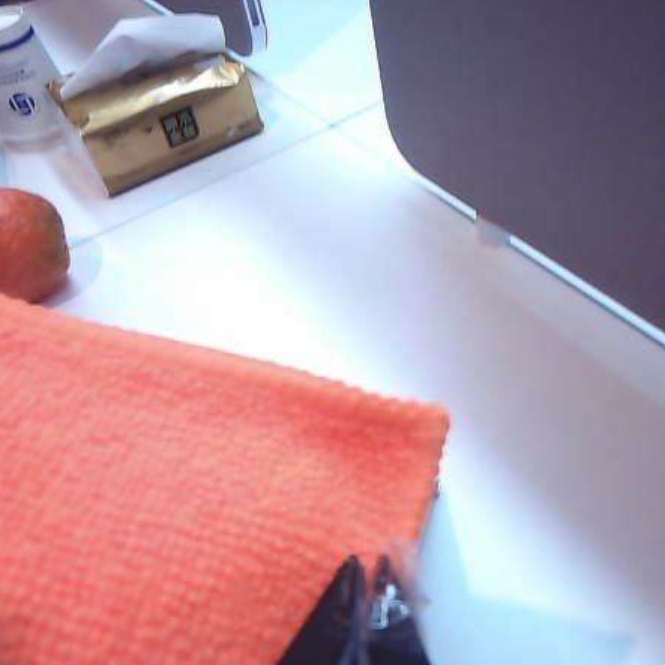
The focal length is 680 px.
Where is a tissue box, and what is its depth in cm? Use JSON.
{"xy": [150, 123], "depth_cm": 51.2}
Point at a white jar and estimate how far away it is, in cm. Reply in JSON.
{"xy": [11, 65], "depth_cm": 54.0}
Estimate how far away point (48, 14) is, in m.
0.81
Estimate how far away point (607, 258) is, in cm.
36.9
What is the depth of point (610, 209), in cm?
34.7
